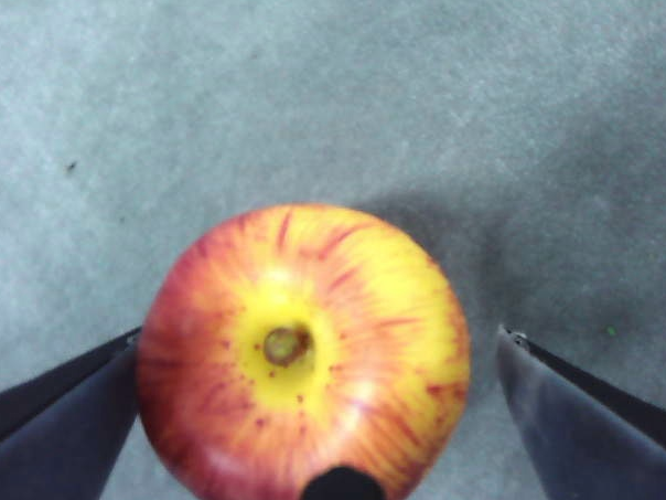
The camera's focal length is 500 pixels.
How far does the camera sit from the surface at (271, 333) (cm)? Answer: 9.1 centimeters
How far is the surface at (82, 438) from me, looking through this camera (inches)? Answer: 3.6 inches
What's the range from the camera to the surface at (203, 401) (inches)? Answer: 3.6 inches
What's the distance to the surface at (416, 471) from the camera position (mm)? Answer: 88 millimeters
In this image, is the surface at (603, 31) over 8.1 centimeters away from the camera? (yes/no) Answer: yes
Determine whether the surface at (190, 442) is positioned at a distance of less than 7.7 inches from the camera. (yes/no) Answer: yes
